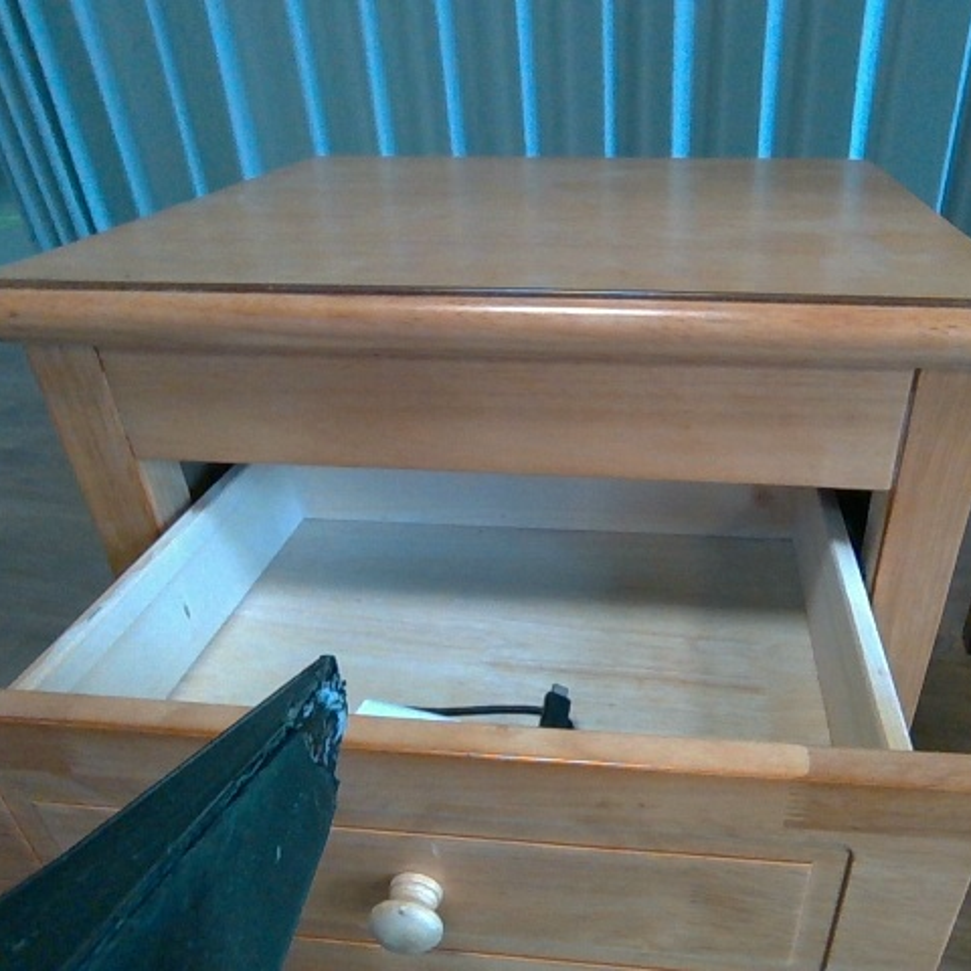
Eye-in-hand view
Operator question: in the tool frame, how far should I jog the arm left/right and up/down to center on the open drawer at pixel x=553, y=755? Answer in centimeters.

left by 2.1 centimeters / down by 12.0 centimeters

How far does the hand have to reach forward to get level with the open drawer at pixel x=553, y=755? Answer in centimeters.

9.5 centimeters

